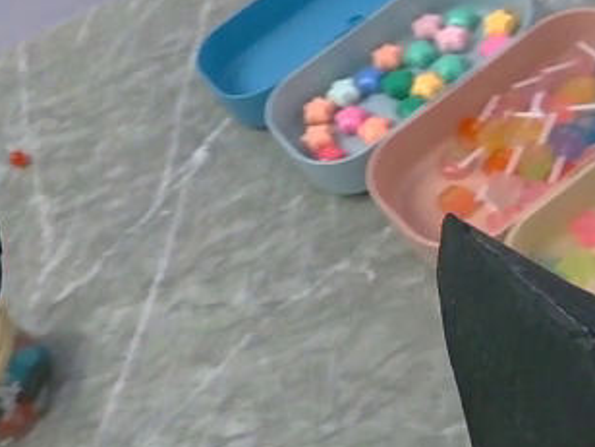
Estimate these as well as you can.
How far away from the viewer does the spot at x=379, y=51 sit, in millimetres? Roughly is fine. Number only. Answer: 556
For my depth test, please say which of the spot at x=294, y=57 and the candies located at x=18, y=386 is the farther object. Answer: spot at x=294, y=57
Depth reading at the spot at x=462, y=312, in millimetres? Roughly is fine. Number only. Answer: 136
60 mm — is the spot at x=528, y=329 closer than that to the camera? (yes/no) Answer: No.
What's the camera's distance to the spot at x=435, y=29, in millimetres? Roughly is fine. Number only. Answer: 550
Would you say the spot at x=539, y=84 sits under 930 mm away from the camera? (yes/no) Answer: Yes.
